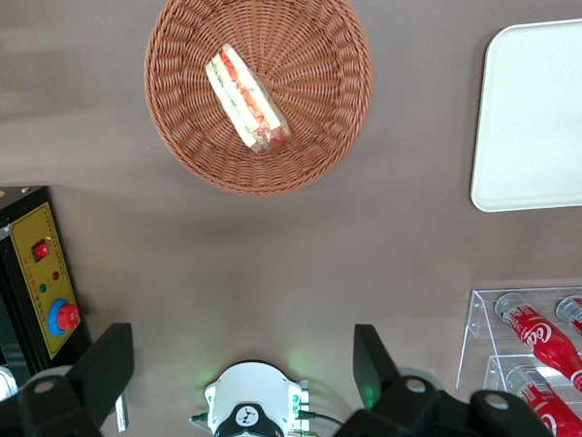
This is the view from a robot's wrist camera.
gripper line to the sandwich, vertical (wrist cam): up: 131 millimeters
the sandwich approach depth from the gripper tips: 310 millimeters
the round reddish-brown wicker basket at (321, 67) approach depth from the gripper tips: 383 millimeters
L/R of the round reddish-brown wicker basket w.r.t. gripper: right
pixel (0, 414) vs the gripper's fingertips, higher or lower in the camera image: lower
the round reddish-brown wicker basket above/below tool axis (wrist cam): up: 184 millimeters
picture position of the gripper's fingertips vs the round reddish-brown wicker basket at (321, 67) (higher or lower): lower
